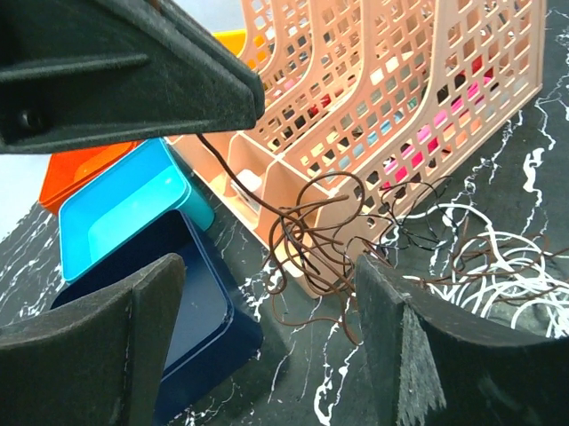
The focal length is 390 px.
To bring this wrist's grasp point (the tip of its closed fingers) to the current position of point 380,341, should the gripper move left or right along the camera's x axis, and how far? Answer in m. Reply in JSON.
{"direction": "right", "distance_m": 0.034}

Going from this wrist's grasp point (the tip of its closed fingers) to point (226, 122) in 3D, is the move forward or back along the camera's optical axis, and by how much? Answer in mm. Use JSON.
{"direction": "back", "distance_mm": 29}

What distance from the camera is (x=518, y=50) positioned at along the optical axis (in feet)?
1.138

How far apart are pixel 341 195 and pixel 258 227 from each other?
110mm

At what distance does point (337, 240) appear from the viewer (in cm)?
32.9

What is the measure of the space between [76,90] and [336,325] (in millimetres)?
272

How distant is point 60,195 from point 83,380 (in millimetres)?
609

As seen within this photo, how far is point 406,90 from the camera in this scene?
0.406m

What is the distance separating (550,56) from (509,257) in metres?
0.260

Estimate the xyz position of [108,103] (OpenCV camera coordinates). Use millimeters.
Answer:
(-55, -35, 122)

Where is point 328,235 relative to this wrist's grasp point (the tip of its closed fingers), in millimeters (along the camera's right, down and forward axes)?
(43, 0, 171)

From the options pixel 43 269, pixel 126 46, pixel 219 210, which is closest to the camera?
pixel 126 46

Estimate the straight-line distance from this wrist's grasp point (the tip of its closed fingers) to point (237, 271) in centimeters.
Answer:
27.6

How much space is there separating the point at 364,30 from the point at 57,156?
2.037 feet

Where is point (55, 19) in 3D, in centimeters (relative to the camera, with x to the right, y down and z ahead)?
(-6.5, -5.5, 11.0)

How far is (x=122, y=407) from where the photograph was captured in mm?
90

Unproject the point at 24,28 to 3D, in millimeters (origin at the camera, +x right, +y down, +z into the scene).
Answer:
(-75, -54, 112)

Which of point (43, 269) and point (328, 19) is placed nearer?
point (328, 19)

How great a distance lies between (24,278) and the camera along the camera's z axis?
23.50 inches

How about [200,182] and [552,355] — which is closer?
[552,355]

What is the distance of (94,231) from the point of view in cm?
58.7

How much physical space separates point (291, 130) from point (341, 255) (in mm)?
180

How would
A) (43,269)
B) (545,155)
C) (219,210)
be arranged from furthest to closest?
(43,269) → (219,210) → (545,155)

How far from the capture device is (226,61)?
0.387ft

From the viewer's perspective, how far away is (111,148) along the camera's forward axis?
0.747 m

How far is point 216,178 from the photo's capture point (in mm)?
515

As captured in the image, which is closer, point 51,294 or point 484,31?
point 484,31
